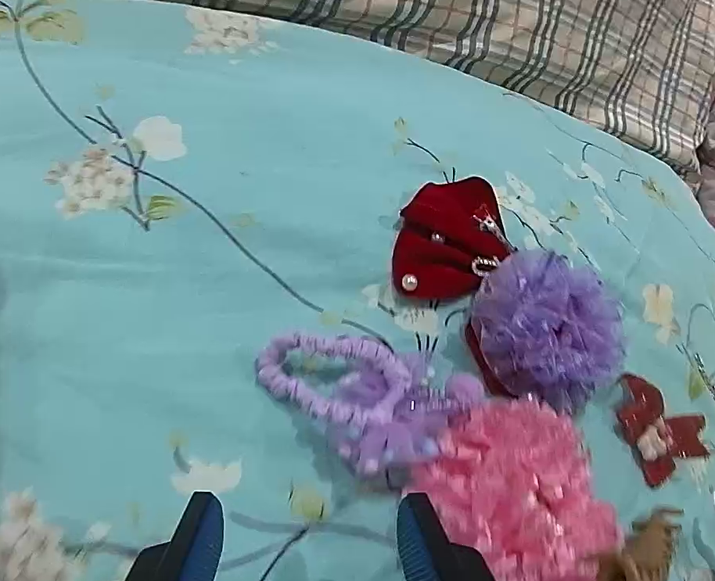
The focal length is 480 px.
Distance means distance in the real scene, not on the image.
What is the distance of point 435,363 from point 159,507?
0.454ft

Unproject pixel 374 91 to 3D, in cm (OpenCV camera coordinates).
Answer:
(1.4, -14.1, 32.2)

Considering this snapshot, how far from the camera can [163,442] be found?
0.168 meters

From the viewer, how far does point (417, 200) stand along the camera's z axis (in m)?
0.262

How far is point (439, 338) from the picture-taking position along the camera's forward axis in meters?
0.236

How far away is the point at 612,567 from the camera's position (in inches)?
4.87

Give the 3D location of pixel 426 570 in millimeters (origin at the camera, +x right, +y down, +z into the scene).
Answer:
(16, 57, 87)

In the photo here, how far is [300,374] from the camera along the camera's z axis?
205 mm

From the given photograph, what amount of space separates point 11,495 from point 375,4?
0.410m

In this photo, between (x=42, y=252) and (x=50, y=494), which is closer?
(x=50, y=494)

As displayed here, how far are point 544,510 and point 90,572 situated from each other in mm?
163

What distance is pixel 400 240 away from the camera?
0.253 meters

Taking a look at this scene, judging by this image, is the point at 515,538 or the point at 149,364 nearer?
the point at 515,538

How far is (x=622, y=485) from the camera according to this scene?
0.214 m

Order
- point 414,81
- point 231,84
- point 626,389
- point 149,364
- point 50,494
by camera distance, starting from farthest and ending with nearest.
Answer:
point 414,81 > point 231,84 > point 626,389 > point 149,364 > point 50,494

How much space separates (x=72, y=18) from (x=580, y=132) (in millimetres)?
450

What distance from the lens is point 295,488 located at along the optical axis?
0.574 ft

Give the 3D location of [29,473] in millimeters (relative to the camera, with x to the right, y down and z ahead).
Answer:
(-119, 62, 137)

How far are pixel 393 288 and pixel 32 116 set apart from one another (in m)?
0.217

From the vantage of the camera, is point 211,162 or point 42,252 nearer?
point 42,252

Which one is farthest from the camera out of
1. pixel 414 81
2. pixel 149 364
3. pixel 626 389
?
pixel 414 81

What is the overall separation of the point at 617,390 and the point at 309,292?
0.184 metres

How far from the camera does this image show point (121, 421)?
166mm
